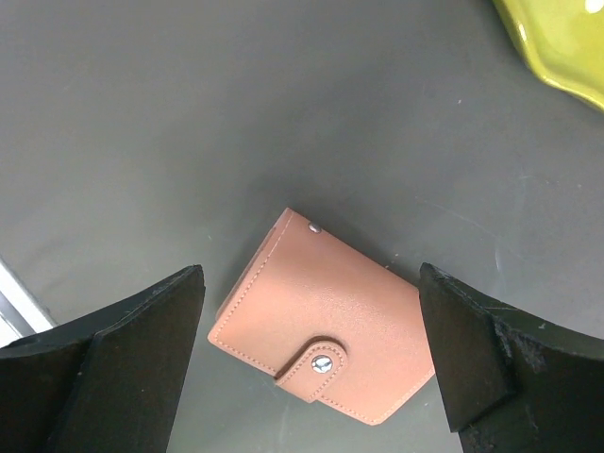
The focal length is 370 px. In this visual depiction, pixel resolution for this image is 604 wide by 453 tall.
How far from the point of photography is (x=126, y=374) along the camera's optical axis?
8.8cm

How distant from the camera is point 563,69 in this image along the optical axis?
0.484ft

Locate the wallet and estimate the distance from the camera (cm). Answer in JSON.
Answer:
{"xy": [326, 330], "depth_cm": 17.2}

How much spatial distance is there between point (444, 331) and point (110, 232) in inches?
6.37

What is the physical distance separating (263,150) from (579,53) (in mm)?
140

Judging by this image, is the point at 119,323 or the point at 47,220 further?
the point at 47,220

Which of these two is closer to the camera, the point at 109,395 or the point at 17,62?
the point at 109,395

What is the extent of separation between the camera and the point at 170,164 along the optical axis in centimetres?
17.8

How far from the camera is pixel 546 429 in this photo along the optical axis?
0.225 ft

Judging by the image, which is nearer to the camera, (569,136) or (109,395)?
(109,395)

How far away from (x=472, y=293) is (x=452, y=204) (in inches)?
3.23

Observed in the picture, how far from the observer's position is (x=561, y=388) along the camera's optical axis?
0.063 metres

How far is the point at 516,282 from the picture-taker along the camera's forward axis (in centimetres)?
19.2

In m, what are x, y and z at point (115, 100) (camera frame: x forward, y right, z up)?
(0.171, -0.089, 0.059)

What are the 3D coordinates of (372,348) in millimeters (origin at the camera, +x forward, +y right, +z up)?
(176, 31, -58)

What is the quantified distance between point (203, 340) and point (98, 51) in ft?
0.494

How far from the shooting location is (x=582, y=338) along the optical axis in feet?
0.253

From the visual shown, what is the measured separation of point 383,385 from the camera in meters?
0.183
